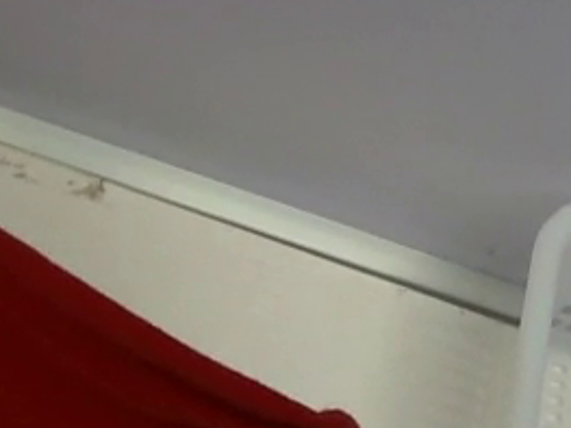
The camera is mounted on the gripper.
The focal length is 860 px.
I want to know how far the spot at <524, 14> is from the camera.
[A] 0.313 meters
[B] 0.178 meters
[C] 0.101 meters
[A] 0.313 meters
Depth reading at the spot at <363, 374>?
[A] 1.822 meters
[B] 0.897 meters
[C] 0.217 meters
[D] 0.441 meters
[D] 0.441 meters
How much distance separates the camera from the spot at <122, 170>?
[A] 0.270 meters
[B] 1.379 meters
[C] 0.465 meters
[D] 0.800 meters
[C] 0.465 meters
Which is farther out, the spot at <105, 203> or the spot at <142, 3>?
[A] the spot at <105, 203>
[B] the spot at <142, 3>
[A] the spot at <105, 203>
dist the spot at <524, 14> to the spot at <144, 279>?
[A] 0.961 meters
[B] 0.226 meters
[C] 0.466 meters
[B] 0.226 meters
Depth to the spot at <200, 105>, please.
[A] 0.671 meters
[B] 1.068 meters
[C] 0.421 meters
[C] 0.421 meters
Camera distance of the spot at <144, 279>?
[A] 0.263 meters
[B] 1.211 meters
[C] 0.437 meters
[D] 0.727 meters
[C] 0.437 meters
